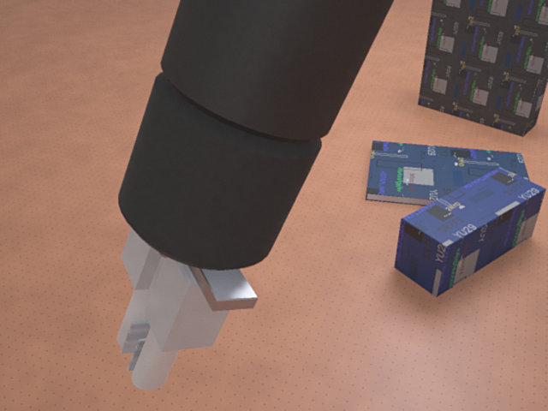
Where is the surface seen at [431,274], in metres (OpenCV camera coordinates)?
(0.173, 0.076, 0.642)

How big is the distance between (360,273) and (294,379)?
6.77 inches

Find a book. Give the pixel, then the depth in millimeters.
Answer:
(431, 170), 847 millimeters

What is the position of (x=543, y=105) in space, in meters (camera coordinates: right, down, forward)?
(0.483, -0.179, 1.047)

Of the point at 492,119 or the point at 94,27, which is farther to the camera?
the point at 94,27

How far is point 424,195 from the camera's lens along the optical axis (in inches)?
31.28

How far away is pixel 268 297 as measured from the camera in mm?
652

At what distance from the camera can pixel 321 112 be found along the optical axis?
0.635 ft

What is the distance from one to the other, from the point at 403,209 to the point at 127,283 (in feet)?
1.224

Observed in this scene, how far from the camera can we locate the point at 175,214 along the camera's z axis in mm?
204

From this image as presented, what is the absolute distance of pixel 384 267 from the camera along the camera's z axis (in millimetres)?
692

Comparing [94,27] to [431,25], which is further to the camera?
[94,27]

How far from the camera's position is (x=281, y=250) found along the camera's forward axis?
72.0cm

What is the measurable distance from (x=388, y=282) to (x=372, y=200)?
165mm

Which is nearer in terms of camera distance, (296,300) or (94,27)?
(296,300)

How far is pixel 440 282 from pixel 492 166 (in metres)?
0.294

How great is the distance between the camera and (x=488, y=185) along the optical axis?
0.702 meters

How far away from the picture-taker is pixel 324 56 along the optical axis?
179 mm
